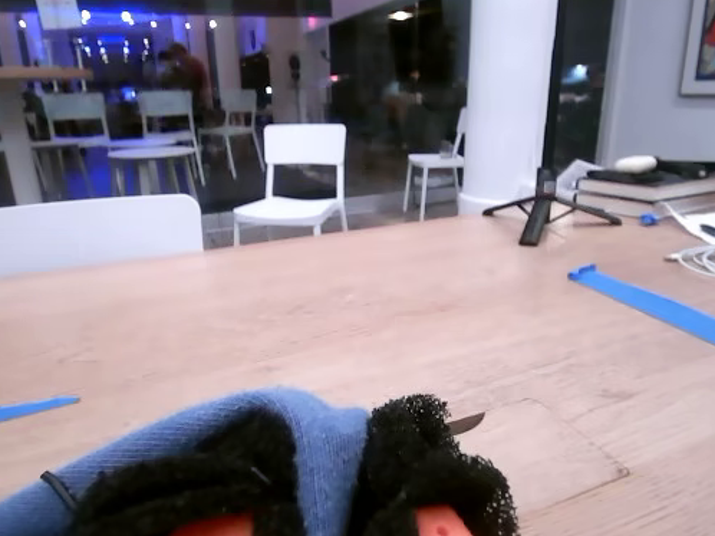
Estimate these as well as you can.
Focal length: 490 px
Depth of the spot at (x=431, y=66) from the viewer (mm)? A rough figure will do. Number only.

4031

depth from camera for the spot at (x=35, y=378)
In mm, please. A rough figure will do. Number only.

422

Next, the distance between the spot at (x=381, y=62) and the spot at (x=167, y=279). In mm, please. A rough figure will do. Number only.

3652

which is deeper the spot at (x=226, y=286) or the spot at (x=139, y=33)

spot at (x=139, y=33)

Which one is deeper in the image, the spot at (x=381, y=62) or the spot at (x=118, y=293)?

spot at (x=381, y=62)

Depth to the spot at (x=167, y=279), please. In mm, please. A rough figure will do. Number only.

654

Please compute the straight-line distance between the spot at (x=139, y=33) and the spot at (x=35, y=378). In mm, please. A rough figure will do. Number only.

3331

